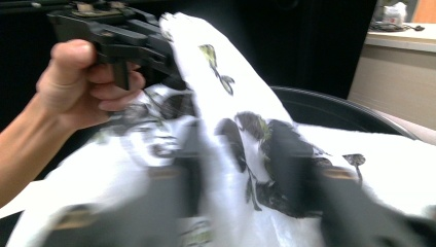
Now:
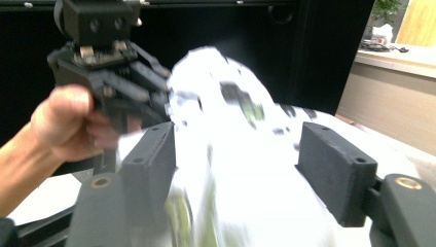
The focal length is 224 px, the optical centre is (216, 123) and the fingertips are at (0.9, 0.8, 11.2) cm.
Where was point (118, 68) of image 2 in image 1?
[116, 25]
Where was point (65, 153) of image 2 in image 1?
[72, 121]
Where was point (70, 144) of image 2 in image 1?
[76, 111]
